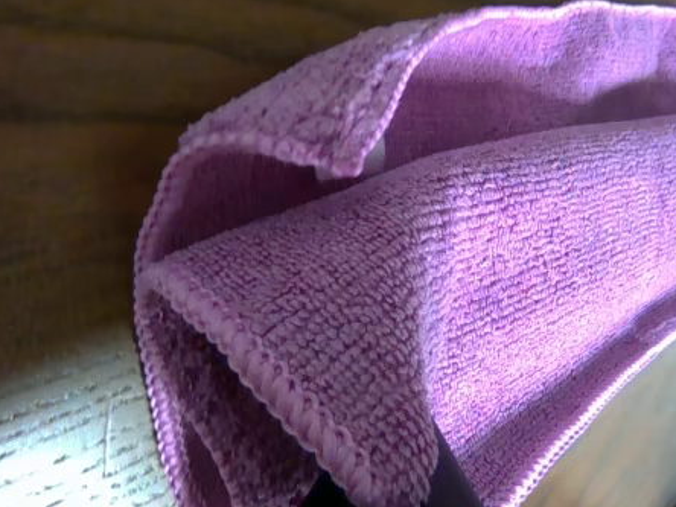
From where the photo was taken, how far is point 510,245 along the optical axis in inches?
5.08

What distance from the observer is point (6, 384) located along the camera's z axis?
0.093m

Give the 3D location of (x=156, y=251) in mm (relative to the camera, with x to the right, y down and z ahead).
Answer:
(-35, 0, 99)

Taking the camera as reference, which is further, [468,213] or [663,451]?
[663,451]

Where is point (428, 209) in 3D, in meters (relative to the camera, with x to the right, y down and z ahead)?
(0.020, -0.010, 0.108)

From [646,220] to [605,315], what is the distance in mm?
38

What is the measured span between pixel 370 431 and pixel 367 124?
48 millimetres

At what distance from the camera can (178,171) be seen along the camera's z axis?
97 millimetres

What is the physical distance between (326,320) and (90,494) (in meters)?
0.066

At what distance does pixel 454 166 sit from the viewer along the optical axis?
4.67 inches

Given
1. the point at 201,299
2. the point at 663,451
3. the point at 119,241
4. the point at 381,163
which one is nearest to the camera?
the point at 201,299

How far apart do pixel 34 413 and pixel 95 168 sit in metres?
0.047

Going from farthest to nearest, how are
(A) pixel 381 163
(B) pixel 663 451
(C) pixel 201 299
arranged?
(B) pixel 663 451, (A) pixel 381 163, (C) pixel 201 299

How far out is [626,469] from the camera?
0.315 meters

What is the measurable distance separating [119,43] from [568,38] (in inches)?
5.66

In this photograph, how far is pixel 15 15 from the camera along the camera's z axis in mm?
84

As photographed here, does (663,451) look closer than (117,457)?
No

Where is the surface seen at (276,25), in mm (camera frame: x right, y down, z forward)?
(-13, -50, 110)

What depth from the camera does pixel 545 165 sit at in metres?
0.134

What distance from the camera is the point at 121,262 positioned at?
0.329 feet

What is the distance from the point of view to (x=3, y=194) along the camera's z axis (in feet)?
0.287

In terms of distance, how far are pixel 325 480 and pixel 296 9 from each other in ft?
0.317
